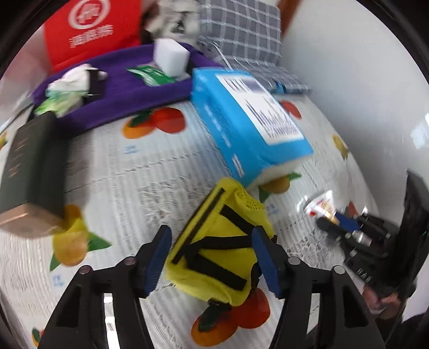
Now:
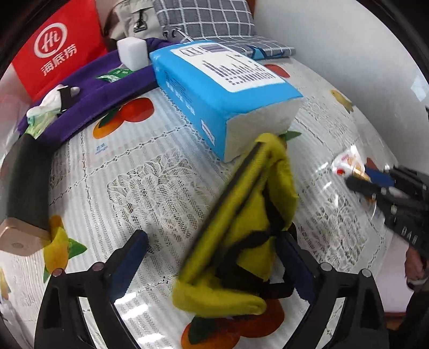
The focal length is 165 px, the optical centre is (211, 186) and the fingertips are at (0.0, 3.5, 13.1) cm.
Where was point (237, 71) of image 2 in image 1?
[272, 121]
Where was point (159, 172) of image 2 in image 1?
[190, 188]
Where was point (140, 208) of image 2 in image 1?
[171, 216]
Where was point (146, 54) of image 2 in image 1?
[184, 63]
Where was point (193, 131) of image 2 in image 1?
[220, 157]
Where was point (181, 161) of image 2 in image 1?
[209, 183]
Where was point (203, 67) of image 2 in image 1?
[247, 109]
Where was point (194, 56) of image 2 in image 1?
[239, 93]
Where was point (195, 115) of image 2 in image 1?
[229, 148]
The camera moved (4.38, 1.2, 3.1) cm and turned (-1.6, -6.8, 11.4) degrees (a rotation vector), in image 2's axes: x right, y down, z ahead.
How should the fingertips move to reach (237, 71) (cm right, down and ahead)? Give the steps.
Match in image 1: (272, 121)
Lens distortion: significant, but it mostly cancels in the depth
With the camera's turn undone = (272, 121) rotated by (1.6, 6.8, -11.4) degrees = (280, 99)
Shift in x = 280 - 237 = 43 px
Pixels from centre = 280 - 211 = 69 px
Depth = (focal length * move right - pixels from centre * move ahead) / shift = (165 * 4.38 - 69 * 3.1) / 43 = (722.7 - 213.9) / 43 = 508.8 / 43 = 11.8 cm
Right of the camera ≈ 2.2 cm
Down from the camera ≈ -10.1 cm
From the fingertips = (right, down, depth) - fingertips = (2.2, -10.1, 11.8) - (0.0, 3.5, 13.1) = (2.2, -13.6, -1.3) cm
Between the fingers? no
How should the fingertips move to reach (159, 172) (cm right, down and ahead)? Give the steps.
Match in image 1: (190, 188)
Lens distortion: small
With the camera's turn undone = (190, 188) rotated by (1.6, 6.8, -11.4) degrees = (210, 186)
Shift in x = 210 - 159 = 51 px
Pixels from centre = 210 - 211 = -1 px
Depth = (focal length * move right - pixels from centre * move ahead) / shift = (165 * 4.38 - (-1) * 3.1) / 51 = (722.7 - (-3.1)) / 51 = 725.8 / 51 = 14.2 cm
Right of the camera ≈ -4.7 cm
Down from the camera ≈ -1.2 cm
From the fingertips = (right, down, depth) - fingertips = (-4.7, -1.2, 14.2) - (0.0, 3.5, 13.1) = (-4.7, -4.7, 1.1) cm
Between the fingers? no
